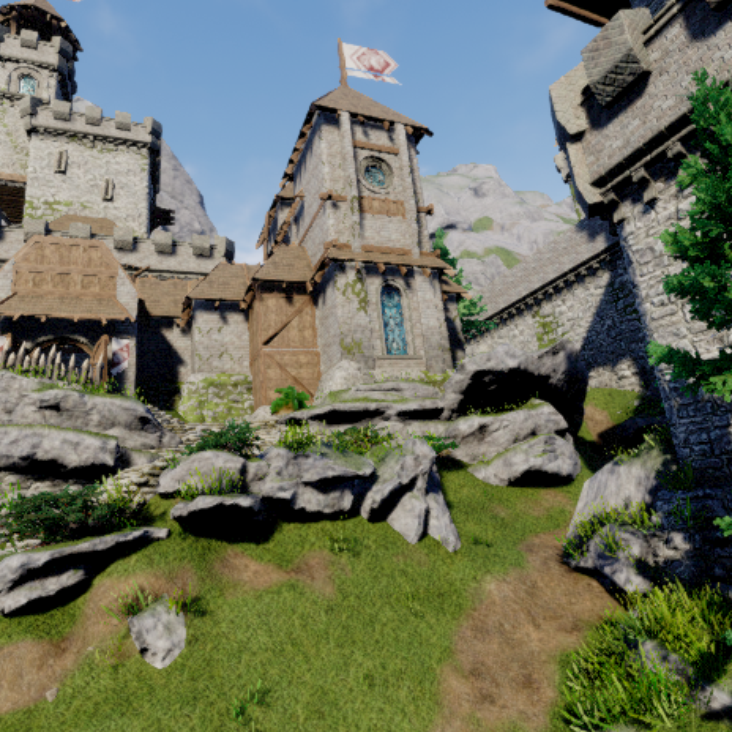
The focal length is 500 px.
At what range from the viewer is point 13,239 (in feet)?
127

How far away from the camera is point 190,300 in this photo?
27.4m

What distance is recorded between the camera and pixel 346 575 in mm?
12288

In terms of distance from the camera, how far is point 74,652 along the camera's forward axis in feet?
32.2

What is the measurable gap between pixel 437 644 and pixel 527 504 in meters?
7.93

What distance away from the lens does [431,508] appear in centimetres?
1461

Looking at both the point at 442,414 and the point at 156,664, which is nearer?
the point at 156,664

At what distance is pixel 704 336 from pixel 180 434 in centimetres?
1813

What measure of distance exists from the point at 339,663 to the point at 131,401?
12.3 meters

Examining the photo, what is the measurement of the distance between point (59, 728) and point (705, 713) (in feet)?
33.6

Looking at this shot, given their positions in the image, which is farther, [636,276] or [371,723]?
[636,276]

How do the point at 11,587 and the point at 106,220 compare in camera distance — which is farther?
the point at 106,220

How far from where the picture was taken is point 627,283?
92.0 feet

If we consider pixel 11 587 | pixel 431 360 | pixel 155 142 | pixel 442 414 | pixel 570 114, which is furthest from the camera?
pixel 155 142

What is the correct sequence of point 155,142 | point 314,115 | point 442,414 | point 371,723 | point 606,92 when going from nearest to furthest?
point 371,723 → point 606,92 → point 442,414 → point 314,115 → point 155,142

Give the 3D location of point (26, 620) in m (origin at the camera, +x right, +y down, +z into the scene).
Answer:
(-6.43, 4.80, 10.13)

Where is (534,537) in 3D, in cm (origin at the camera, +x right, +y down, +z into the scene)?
(515, 516, 1547)

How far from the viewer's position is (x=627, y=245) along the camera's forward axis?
12995 mm

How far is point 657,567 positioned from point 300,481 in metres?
8.62

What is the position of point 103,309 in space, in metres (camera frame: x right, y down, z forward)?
(-13.00, -2.87, 25.53)

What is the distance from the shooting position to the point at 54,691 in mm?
9156

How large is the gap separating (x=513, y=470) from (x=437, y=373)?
7.68 m

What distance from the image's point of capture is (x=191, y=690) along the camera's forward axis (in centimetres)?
936
